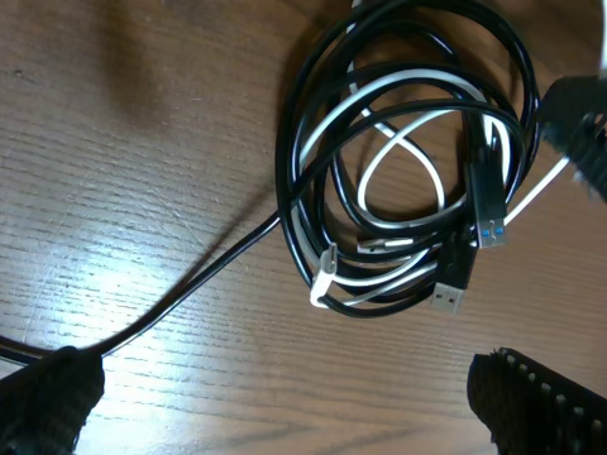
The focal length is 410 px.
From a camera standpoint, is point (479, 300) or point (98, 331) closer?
point (98, 331)

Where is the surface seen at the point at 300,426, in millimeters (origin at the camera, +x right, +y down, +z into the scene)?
(-2, 114, 234)

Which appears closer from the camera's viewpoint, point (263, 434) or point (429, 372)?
point (263, 434)

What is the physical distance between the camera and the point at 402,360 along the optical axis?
9.42 inches

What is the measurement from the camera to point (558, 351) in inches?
11.18

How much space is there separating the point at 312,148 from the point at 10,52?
11.1 cm

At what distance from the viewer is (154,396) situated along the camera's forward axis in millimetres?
196

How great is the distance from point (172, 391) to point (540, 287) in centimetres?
21.9

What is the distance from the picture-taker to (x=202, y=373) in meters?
0.199

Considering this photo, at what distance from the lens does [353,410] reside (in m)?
0.242

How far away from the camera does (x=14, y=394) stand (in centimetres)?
7.0

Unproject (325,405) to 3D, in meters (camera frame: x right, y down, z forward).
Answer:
(0.012, 0.101, 0.234)

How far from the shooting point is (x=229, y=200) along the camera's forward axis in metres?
0.171

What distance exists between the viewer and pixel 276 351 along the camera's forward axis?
0.209 meters

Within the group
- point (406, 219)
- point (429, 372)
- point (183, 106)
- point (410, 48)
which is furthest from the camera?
point (429, 372)

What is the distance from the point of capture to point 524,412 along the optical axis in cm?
8.4

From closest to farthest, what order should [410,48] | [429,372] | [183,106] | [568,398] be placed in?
[568,398]
[183,106]
[410,48]
[429,372]

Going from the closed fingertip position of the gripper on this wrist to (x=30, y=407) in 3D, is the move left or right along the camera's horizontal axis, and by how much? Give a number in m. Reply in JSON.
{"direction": "left", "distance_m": 0.047}

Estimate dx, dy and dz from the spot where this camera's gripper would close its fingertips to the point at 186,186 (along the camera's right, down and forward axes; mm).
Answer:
(-43, -50, 68)

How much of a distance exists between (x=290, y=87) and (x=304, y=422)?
0.182 metres

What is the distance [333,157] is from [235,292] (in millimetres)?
75

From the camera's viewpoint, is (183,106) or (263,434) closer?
(183,106)

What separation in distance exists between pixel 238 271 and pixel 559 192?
0.179 meters

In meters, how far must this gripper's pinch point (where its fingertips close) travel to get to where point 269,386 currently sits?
0.131

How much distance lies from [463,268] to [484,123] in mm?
68

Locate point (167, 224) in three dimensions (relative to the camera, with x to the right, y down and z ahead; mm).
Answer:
(-56, -1, 166)

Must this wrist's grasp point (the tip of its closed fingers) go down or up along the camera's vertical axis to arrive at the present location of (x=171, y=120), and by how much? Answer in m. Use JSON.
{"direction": "up", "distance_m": 0.074}
